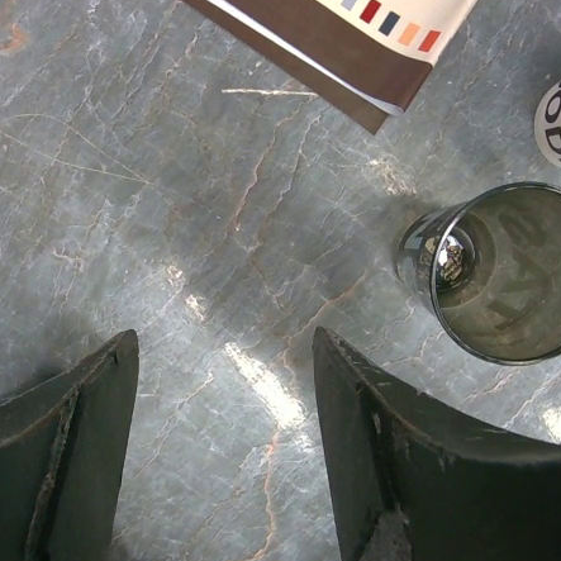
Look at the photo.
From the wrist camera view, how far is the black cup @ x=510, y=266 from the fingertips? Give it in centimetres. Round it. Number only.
23
